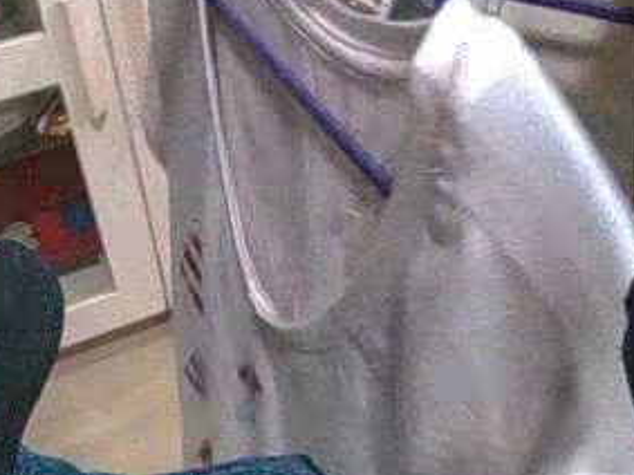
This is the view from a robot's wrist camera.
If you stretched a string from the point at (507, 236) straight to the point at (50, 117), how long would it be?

About 0.83 meters

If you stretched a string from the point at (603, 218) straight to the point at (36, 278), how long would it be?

About 0.14 meters

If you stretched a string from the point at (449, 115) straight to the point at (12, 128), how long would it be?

About 0.85 meters

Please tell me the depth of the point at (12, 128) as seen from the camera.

About 0.98 meters

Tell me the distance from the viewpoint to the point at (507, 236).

About 0.23 meters

